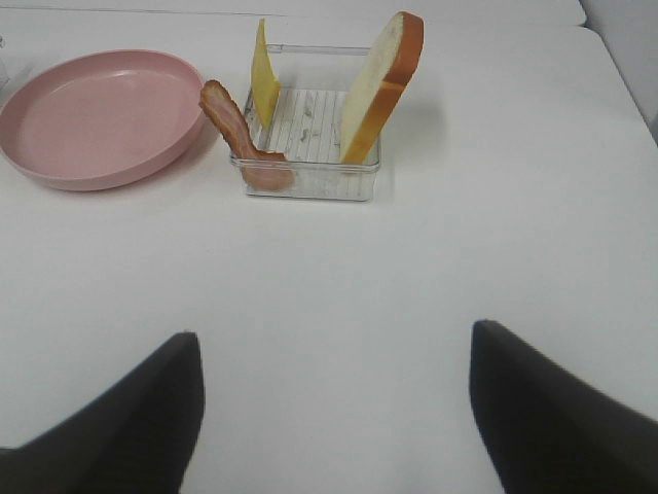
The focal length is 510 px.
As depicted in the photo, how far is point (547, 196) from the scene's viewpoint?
482mm

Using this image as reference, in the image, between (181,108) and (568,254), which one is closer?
(568,254)

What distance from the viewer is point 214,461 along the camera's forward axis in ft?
1.10

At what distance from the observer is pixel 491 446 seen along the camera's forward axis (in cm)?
10.9

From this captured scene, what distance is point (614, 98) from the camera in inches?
22.60

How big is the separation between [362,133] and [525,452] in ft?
1.26

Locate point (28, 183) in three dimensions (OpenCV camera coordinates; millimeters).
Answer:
(-288, -43, 497)

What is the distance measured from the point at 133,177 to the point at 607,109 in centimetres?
49.7

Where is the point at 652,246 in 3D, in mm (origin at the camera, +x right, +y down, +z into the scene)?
(276, 15, 443)

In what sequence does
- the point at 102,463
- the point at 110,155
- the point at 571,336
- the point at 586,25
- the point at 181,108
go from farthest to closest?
the point at 586,25 → the point at 181,108 → the point at 110,155 → the point at 571,336 → the point at 102,463

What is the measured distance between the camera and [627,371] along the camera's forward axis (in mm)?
372

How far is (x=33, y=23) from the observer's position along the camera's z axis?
0.69 metres

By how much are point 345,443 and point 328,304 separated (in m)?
0.11

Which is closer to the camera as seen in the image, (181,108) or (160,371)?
(160,371)

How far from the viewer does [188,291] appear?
16.48 inches

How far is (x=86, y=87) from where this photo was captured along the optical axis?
0.58 metres

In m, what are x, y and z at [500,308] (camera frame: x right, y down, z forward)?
(0.134, 0.063, 0.406)

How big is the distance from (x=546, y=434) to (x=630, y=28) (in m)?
0.64

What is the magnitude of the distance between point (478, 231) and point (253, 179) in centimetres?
20.7

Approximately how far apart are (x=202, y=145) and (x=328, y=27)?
0.864 ft

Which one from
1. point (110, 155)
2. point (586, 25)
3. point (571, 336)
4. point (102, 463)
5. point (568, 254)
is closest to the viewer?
point (102, 463)

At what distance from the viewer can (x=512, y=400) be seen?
0.320 ft

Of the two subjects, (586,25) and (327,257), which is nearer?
(327,257)
